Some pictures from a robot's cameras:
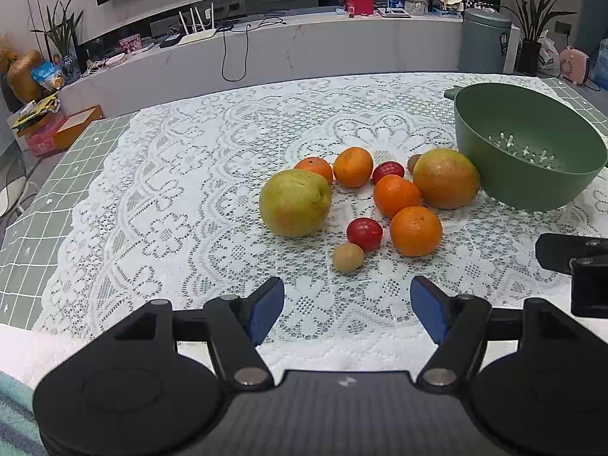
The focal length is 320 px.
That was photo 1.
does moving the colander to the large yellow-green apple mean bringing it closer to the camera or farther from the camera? closer
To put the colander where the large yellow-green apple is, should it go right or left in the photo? left
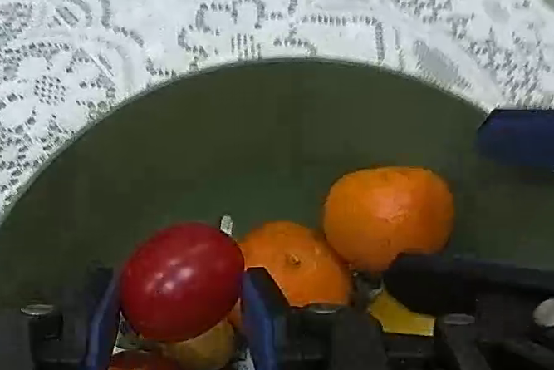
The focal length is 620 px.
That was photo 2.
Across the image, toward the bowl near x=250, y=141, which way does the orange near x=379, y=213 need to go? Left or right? left
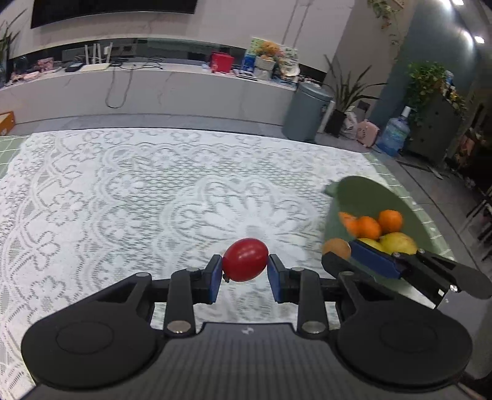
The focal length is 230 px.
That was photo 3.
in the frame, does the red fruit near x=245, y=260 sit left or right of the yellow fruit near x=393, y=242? left
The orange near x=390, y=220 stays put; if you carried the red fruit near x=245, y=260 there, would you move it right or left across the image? right
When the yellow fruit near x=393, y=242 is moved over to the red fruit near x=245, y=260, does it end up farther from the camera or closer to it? closer
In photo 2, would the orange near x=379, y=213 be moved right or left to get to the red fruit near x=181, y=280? left
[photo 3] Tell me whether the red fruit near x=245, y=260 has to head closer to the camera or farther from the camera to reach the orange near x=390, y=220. farther
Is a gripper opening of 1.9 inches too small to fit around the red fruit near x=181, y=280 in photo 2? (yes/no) No.
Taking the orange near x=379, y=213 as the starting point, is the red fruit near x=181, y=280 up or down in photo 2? down
